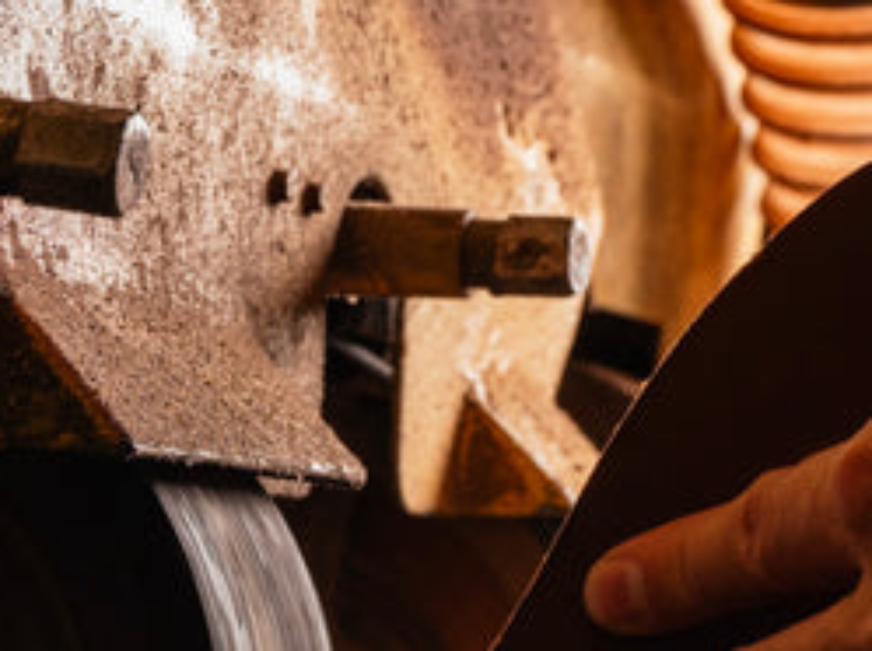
teleop here, will the bolt near 457,253 fit between the pads at 50 mm open? Reply YES or NO.
=> YES
How far is the bolt near 457,253 from me, looking through this camera?
=> about 1140 mm
